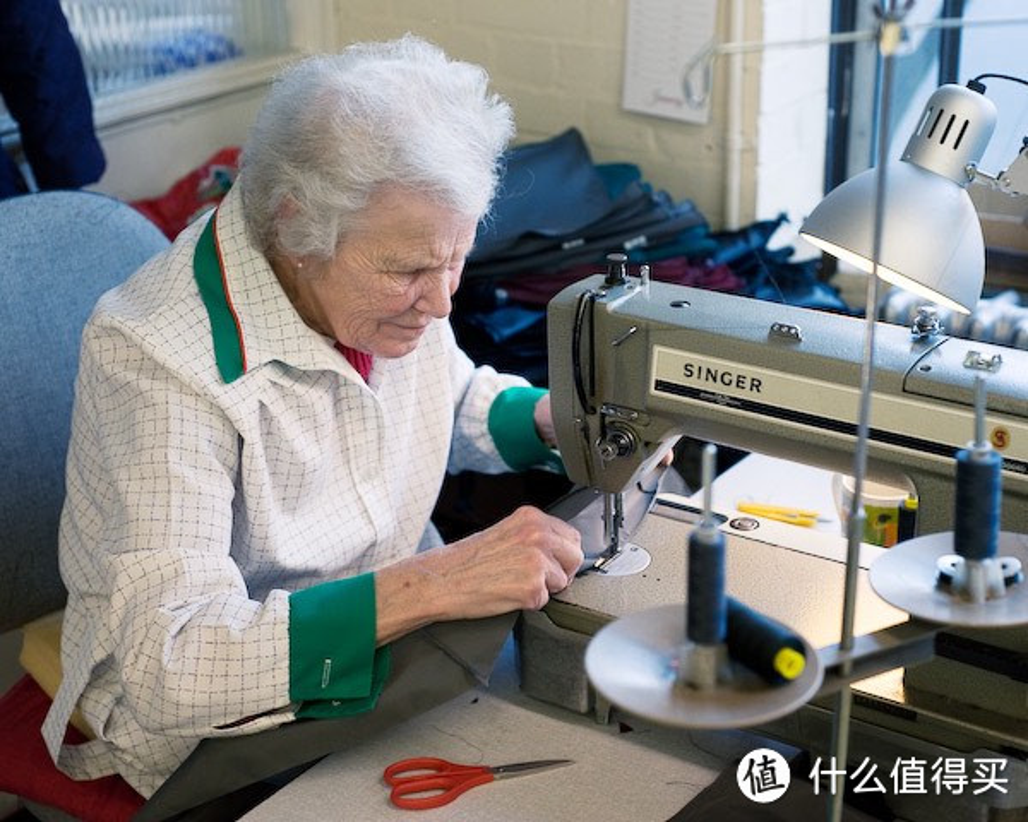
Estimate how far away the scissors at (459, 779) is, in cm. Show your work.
Edge pixels: (388, 765), (572, 764)
True size across the line of sight ~ 18.0 cm
Apparent size = sqrt((572 - 388)**2 + (765 - 764)**2) = 184 px
Focal length ~ 1580 px
Distance from the camera = focal length * true size / apparent size = 1580 * 18.0 / 184 = 154.6 cm
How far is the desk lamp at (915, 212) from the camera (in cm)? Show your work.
Edge pixels: (968, 88), (883, 281)
True size across the line of sight ~ 20.1 cm
Apparent size = sqrt((968 - 883)**2 + (281 - 88)**2) = 211 px
Distance from the camera = focal length * true size / apparent size = 1580 * 20.1 / 211 = 150.5 cm
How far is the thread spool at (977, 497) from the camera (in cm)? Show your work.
Edge pixels: (979, 448), (975, 561)
True size across the line of sight ~ 7.8 cm
Apparent size = sqrt((979 - 975)**2 + (561 - 448)**2) = 113 px
Distance from the camera = focal length * true size / apparent size = 1580 * 7.8 / 113 = 109.1 cm
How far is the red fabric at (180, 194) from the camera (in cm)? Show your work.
Edge pixels: (137, 211), (240, 150)
True size across the line of sight ~ 24.2 cm
Apparent size = sqrt((240 - 137)**2 + (211 - 150)**2) = 120 px
Distance from the camera = focal length * true size / apparent size = 1580 * 24.2 / 120 = 318.6 cm
